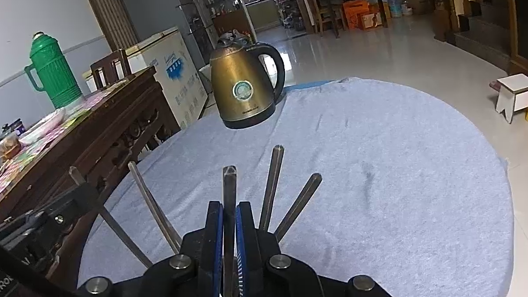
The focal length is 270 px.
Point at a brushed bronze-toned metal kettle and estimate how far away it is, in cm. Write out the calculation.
Location: (246, 97)
Edge pixels: (241, 44), (257, 123)
Apparent span = √((257 - 241)² + (123 - 44)²) = 81 px
Real span ≈ 21.3 cm
Distance = focal length × real span / apparent span = 270 × 21.3 / 81 = 71.0 cm
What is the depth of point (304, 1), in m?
4.083
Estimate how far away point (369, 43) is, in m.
2.910
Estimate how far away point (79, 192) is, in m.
0.160
